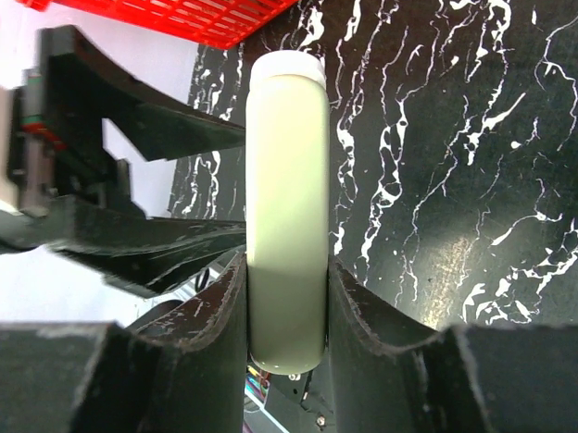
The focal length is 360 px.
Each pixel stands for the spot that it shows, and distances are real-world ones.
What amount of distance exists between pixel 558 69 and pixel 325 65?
219 millimetres

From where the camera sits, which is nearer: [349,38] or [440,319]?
[440,319]

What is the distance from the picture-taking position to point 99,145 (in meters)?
0.203

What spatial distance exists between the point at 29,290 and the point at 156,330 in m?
0.591

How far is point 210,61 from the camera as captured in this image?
54.5cm

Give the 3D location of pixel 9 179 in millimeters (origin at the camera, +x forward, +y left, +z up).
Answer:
(151, 116, 15)

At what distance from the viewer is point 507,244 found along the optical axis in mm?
277

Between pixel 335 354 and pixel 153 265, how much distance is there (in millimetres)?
131

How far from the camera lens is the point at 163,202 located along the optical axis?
63.0 centimetres

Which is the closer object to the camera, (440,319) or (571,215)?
(571,215)

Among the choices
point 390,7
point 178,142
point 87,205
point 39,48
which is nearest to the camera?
point 87,205

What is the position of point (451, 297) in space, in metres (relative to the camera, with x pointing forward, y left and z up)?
(0.304, -0.138, -0.069)

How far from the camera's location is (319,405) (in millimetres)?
390

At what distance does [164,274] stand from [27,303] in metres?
0.473

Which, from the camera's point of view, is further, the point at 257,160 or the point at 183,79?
the point at 183,79

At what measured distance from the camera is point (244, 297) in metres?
0.121

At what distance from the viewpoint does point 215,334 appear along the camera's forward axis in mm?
77

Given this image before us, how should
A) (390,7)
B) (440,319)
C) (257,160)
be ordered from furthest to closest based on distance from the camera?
(390,7)
(440,319)
(257,160)

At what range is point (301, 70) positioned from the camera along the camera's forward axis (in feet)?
0.423

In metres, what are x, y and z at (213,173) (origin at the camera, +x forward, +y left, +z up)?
(0.533, 0.110, 0.063)

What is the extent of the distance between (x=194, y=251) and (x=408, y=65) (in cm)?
26.2

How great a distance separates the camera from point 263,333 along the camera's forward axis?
12.8 centimetres

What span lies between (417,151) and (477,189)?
0.063 m
